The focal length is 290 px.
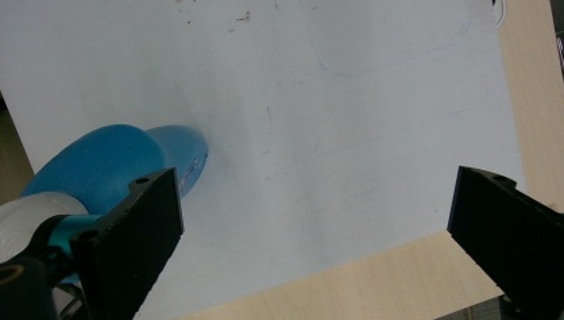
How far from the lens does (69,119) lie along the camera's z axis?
0.284 meters

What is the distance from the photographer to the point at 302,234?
319 millimetres

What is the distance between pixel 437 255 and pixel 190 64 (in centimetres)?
36.1

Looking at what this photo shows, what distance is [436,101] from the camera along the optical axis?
31.8cm

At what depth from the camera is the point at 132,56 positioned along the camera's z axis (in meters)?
0.284

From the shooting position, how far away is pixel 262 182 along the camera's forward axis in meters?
0.309

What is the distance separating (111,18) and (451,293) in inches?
19.44

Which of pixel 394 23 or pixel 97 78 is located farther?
pixel 394 23

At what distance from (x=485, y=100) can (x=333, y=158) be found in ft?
0.599

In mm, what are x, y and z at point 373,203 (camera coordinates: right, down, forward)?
(101, 48, 323)

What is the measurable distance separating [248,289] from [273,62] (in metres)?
0.243

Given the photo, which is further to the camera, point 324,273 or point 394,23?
point 324,273

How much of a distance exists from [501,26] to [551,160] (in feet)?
0.547

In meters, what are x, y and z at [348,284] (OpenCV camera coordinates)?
(0.081, 0.150, 0.353)

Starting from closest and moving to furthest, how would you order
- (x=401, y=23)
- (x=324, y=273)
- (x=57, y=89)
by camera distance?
1. (x=57, y=89)
2. (x=401, y=23)
3. (x=324, y=273)

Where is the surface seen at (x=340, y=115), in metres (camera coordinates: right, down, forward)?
(0.062, -0.047, 0.310)

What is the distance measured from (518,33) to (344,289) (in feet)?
1.160

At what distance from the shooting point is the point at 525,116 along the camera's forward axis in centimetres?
33.3

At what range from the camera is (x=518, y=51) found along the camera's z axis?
32.5 cm

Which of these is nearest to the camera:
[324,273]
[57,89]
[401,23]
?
[57,89]

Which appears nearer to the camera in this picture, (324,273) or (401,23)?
(401,23)

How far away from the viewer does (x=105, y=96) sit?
0.285m

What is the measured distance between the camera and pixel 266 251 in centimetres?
31.7
